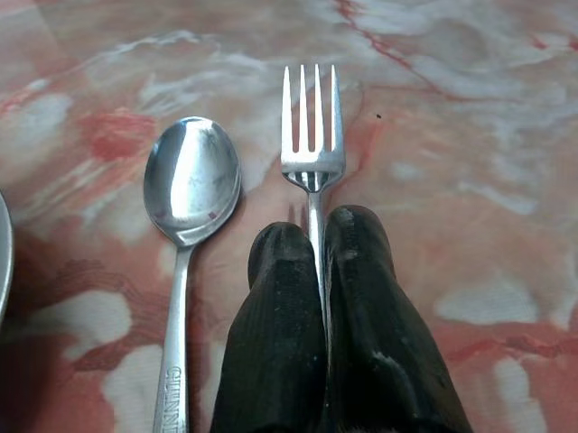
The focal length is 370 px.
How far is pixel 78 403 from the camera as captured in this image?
0.11 m

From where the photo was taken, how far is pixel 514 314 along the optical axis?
123mm

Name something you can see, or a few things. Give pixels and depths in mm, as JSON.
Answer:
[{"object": "fork", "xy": [312, 165], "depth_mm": 132}, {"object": "spoon", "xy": [188, 194], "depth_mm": 140}]

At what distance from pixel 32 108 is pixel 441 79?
0.24 m

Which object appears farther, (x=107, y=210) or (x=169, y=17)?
(x=169, y=17)

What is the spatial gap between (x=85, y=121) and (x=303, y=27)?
6.41 inches

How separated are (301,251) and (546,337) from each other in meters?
0.09

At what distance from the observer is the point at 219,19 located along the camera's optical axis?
28.0 cm

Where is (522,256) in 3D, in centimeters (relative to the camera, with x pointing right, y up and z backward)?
(8.8, -1.5, -13.7)

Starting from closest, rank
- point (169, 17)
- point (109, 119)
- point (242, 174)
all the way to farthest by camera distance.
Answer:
point (242, 174), point (109, 119), point (169, 17)

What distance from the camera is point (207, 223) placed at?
13.9 centimetres

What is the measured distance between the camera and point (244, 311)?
2.69 inches

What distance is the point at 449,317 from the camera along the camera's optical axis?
4.85 inches

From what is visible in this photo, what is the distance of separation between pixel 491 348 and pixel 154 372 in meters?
0.11

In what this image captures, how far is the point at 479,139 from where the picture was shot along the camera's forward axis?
18.0 centimetres

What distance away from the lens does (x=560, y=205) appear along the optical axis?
0.15m

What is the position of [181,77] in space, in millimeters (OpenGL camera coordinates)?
(-69, 88, -228)

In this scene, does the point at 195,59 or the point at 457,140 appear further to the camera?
the point at 195,59
